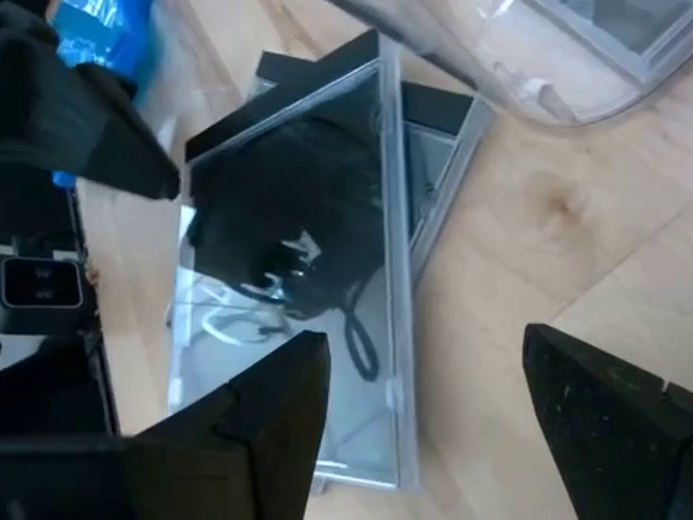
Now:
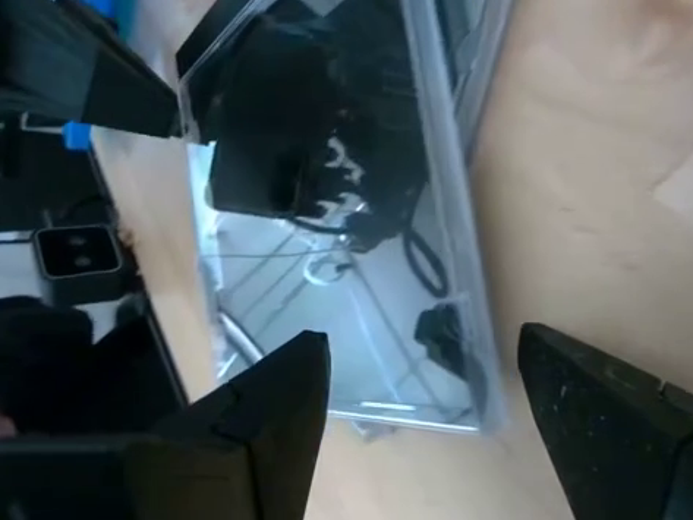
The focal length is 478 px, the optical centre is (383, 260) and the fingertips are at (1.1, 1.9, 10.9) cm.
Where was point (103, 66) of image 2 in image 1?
[110, 133]
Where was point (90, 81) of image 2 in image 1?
[96, 144]
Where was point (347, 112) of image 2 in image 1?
[325, 214]
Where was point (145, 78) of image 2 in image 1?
[149, 150]
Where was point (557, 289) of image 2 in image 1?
[472, 390]
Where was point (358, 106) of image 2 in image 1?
[333, 210]
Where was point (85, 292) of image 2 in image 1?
[39, 324]
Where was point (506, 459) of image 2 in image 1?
out of view
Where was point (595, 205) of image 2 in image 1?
[505, 331]
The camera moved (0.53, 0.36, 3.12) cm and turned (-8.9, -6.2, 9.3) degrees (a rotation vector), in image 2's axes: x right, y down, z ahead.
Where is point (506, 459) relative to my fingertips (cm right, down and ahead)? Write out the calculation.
In image 1: out of view, so can't triangulate
Depth by eye ≈ 11.8 cm
Right of the camera = (x − centre x) × depth ÷ focal length = (506 − 383) × 11.8 ÷ 478 = 3.0 cm
Down from the camera = (y − centre y) × depth ÷ focal length = (459 − 260) × 11.8 ÷ 478 = 4.9 cm
Offset = (right, down, depth) − fingertips = (3.0, 4.9, 11.8) − (1.1, 1.9, 10.9) = (1.9, 3.0, 0.9) cm
Would closing now pinch that exact spot? no
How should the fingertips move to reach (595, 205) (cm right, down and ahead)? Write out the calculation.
In image 1: (505, 331)
Lens distortion: small
Without the rotation = (505, 331) rotated by (8.9, 6.2, -9.3) degrees = (565, 232)
Shift in x = 565 − 595 = -30 px
Pixels from centre = 565 − 383 = 182 px
Depth = (focal length × move right − pixels from centre × move ahead) ÷ shift = (478 × 0.53 − 182 × 3.12) ÷ (-30) = (253.34 − 567.84) ÷ (-30) = -314.5 ÷ (-30) = 10.5 cm
Right of the camera = (x − centre x) × depth ÷ focal length = (595 − 383) × 10.5 ÷ 478 = 4.7 cm
Down from the camera = (y − centre y) × depth ÷ focal length = (205 − 260) × 10.5 ÷ 478 = -1.2 cm
Offset = (right, down, depth) − fingertips = (4.7, -1.2, 10.5) − (1.1, 1.9, 10.9) = (3.6, -3.1, -0.4) cm
Would closing now pinch that exact spot? no
